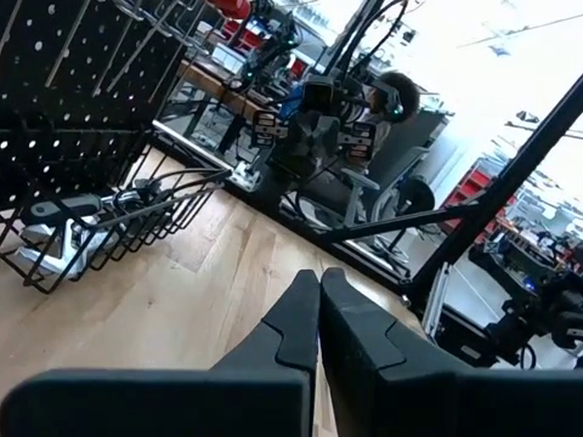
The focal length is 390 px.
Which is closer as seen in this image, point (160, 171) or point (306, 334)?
point (306, 334)

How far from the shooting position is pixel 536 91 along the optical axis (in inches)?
182.02

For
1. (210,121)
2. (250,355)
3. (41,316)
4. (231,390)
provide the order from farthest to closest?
(210,121), (41,316), (250,355), (231,390)

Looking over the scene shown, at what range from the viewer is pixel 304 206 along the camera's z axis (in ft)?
2.692

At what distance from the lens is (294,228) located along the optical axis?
77.0cm

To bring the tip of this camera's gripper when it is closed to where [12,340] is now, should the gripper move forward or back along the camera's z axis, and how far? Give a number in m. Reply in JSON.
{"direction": "forward", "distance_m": 0.138}

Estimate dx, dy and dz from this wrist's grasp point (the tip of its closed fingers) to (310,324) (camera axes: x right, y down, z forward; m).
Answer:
(-0.005, 0.000, -0.037)

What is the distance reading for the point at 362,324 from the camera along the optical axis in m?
0.073

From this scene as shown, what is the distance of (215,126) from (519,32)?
378.8cm

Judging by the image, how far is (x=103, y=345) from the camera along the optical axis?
11.26 inches

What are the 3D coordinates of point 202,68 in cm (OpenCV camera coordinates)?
(-46.5, -78.0, 204.0)

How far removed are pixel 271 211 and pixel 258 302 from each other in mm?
319

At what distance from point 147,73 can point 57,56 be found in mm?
117

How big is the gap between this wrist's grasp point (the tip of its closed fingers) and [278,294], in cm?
41.5

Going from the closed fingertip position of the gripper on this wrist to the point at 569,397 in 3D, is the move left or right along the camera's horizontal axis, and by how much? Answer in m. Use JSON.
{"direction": "right", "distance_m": 0.017}

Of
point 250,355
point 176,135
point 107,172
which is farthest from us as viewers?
point 176,135

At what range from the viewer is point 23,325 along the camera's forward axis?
0.856 feet

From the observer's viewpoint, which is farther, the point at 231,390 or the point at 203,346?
the point at 203,346

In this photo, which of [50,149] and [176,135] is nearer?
[50,149]

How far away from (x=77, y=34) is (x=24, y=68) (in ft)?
0.149

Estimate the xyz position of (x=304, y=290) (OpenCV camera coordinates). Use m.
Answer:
(0.003, 0.017, 0.090)

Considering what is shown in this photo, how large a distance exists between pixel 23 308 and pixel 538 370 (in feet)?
1.052

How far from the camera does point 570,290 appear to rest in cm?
75.2

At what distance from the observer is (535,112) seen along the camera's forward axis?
183.33 inches

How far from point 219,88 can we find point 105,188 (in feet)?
5.369

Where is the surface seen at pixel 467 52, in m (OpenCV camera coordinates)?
(2.141, -2.025, 4.829)

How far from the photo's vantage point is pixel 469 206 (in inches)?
29.42
